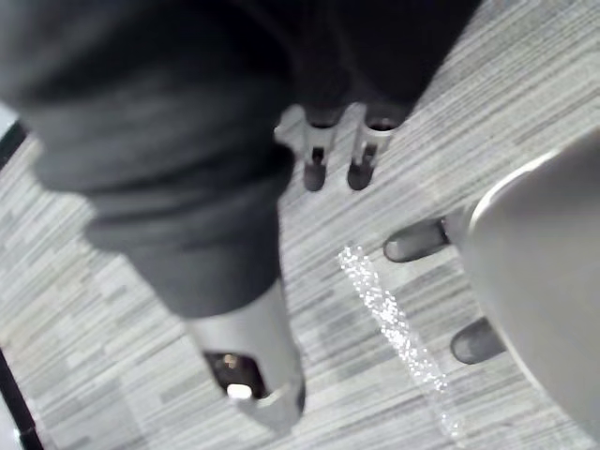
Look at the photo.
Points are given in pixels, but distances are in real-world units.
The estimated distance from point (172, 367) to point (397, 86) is 84.8 cm.
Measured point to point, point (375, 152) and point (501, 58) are 56.3 cm apart.
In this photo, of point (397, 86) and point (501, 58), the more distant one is point (501, 58).
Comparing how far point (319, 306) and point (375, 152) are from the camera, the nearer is point (375, 152).
